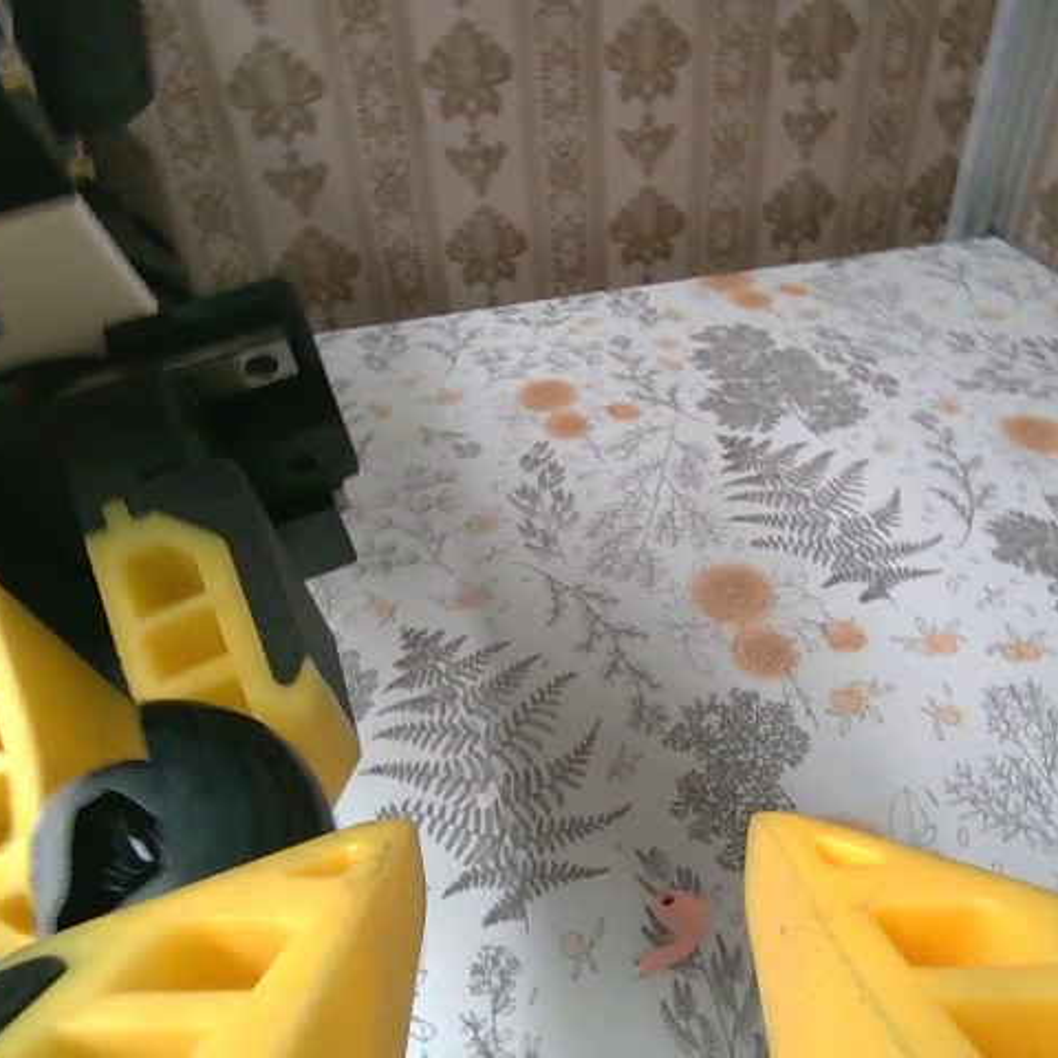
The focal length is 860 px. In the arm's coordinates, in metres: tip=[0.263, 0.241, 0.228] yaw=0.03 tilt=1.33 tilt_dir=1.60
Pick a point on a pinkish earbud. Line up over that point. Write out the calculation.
Pinkish earbud: at (688, 924)
Spot straight below the gripper: below the picture
Offset right in the picture ~ 0.035 m
Offset up in the picture ~ 0.096 m
Picture right, in the arm's axes = (cos(yaw), sin(yaw)) = (cos(0.03), sin(0.03)) = (1.000, 0.030)
Picture up, in the arm's axes = (-sin(yaw), cos(yaw)) = (-0.030, 1.000)
Move = offset right * picture right + offset up * picture up = 0.035 * (1.000, 0.030) + 0.096 * (-0.030, 1.000) = (0.032, 0.097) m
New position = tip + move = (0.263, 0.241) + (0.032, 0.097) = (0.295, 0.338) m
Length of the move = sqrt(0.032**2 + 0.097**2) = 0.102 m
Lined up already (within 0.02 m)? 0.102 >= 0.02, so no
